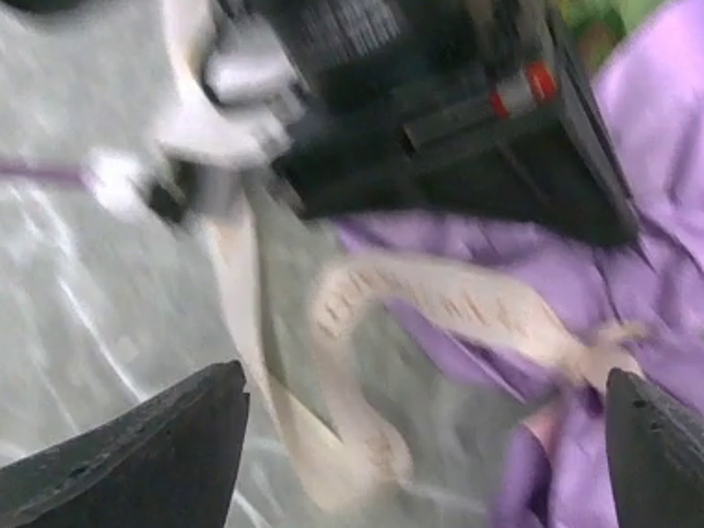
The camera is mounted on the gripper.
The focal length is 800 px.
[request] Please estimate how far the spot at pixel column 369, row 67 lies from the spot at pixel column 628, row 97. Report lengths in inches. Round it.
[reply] 4 in
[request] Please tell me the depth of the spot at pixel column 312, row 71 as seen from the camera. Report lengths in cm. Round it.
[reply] 25 cm
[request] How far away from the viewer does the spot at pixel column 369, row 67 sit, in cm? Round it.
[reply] 24 cm
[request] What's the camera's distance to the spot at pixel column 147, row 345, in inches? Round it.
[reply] 14 in
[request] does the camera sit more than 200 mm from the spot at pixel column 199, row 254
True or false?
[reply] true
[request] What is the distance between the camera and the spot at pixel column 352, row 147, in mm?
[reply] 256 mm
